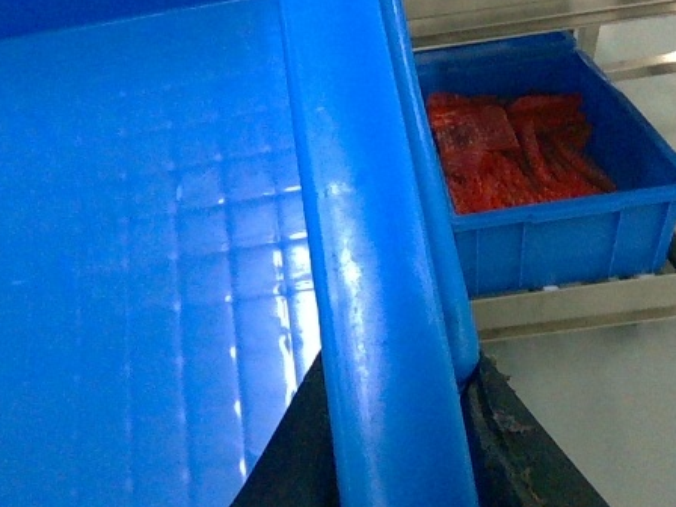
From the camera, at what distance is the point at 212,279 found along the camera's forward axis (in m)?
0.249

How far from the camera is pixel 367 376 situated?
7.4cm

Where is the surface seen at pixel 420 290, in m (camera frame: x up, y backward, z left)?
(-0.005, -0.078, -0.011)

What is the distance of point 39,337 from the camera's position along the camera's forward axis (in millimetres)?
247

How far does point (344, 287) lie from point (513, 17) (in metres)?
0.559

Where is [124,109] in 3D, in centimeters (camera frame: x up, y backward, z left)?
(6.5, -27.2, 9.7)

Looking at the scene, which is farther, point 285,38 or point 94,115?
point 94,115

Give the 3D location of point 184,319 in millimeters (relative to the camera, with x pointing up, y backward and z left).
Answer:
(-26, -244, 61)

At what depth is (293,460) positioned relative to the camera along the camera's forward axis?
0.235ft

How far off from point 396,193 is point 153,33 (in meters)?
0.240

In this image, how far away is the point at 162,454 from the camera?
0.749 ft

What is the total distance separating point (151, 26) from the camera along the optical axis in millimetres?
282

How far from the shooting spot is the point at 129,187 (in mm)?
262

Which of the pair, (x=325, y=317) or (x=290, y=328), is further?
(x=290, y=328)

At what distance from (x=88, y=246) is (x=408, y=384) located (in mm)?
217

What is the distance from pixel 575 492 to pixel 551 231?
82.7cm

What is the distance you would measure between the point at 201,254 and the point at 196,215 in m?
0.018

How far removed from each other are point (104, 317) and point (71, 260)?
0.031m

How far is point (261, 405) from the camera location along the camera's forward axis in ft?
0.757

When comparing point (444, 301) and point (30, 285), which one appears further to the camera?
point (30, 285)

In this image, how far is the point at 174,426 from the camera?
232 mm
